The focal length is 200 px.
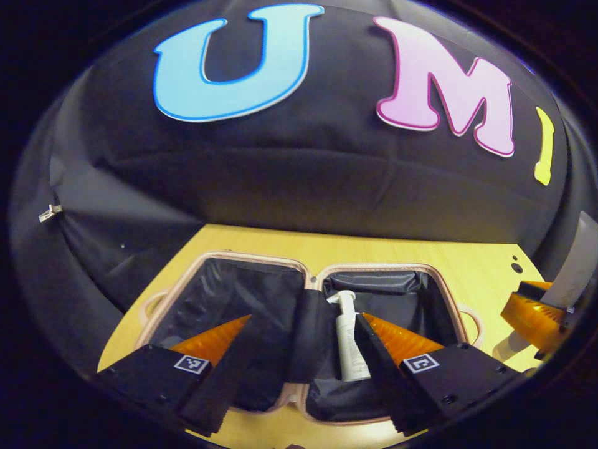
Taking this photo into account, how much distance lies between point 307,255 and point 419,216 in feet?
0.930

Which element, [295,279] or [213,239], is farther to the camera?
[213,239]

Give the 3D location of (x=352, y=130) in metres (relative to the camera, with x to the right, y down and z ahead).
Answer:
(0.085, -0.172, 0.280)

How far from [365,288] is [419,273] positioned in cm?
11.0

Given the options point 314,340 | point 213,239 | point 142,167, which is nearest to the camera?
point 314,340

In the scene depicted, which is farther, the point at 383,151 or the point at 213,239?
the point at 213,239

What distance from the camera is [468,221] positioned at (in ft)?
1.230

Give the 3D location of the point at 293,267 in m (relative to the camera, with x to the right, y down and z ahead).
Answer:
(-0.011, 0.088, 0.349)

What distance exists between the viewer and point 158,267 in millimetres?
511

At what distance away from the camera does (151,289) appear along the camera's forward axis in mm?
346

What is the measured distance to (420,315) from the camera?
0.889 ft

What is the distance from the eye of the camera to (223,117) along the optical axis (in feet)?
0.869

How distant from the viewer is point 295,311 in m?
0.265

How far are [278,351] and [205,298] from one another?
0.160m

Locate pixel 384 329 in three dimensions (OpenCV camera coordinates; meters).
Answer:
(0.058, 0.082, 0.111)

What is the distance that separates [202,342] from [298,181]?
332mm

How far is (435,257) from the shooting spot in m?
0.421

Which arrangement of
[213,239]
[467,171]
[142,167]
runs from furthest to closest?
[213,239] → [142,167] → [467,171]

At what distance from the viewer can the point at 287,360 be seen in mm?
195

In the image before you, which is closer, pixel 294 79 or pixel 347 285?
pixel 294 79

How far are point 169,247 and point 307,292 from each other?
50.6cm

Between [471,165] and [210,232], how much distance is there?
0.683m

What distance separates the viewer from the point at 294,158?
328 mm
